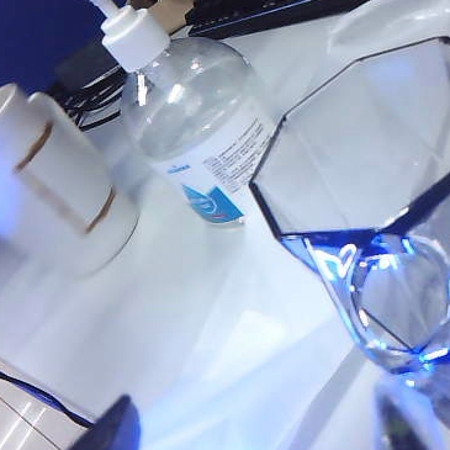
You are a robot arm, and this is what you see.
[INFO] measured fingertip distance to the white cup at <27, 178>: 305 mm
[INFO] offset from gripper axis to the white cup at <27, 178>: left 170 mm, down 98 mm
